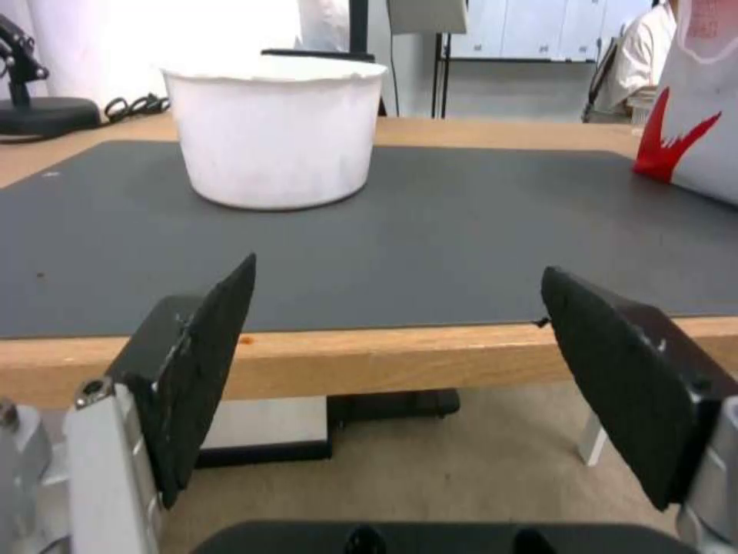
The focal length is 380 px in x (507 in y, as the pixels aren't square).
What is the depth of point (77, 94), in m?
0.74
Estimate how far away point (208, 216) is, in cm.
34.0
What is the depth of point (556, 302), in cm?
12.2
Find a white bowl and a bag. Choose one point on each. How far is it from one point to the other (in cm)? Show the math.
White bowl: at (277, 133), depth ≈ 31.9 cm
Bag: at (688, 147), depth ≈ 43.6 cm
Offset across the image ≈ 45.6 cm
Depth offset = 43.6 − 31.9 = 11.7 cm
Distance = √(offset across the image² + depth offset²) = √(45.6² + 11.7²) = 47.1 cm
